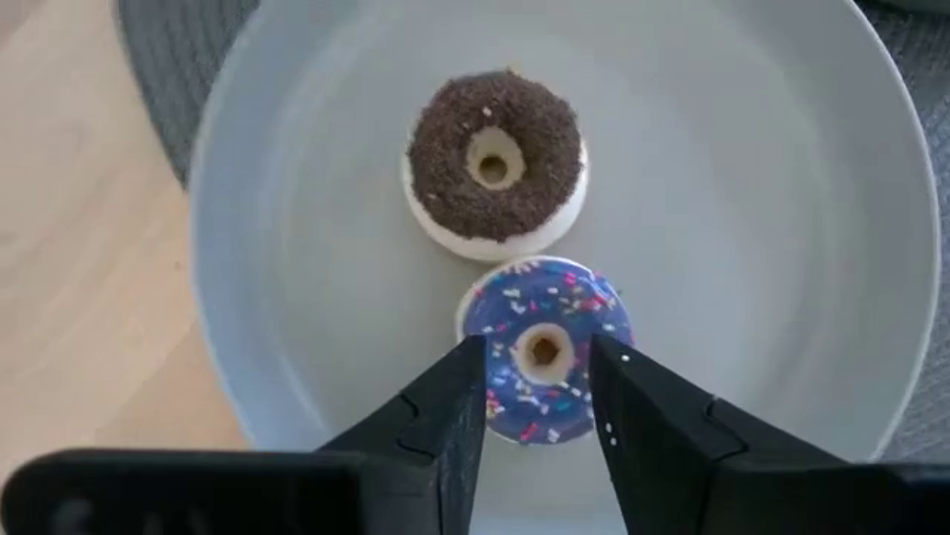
Prompt: If I flick the plate at pixel (831, 193) sideways toward whichever left-or-right border of the image is closest, does it go left or right?
Response: right

Prompt: If the image centre were the origin and the x-axis pointed left, would the plate at pixel (831, 193)'s x value be positive or negative?
Response: negative

